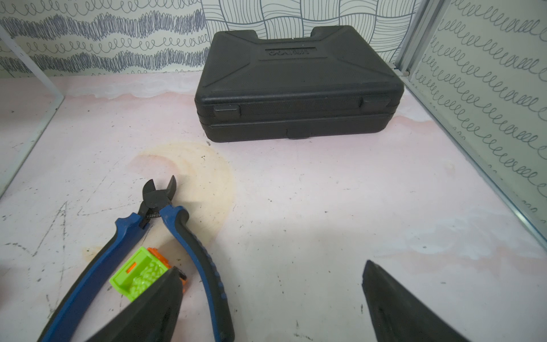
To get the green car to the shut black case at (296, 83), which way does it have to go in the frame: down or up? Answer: up
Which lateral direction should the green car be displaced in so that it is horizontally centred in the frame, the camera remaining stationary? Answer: right
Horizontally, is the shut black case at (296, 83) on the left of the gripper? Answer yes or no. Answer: no
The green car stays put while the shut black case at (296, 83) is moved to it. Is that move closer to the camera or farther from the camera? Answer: closer
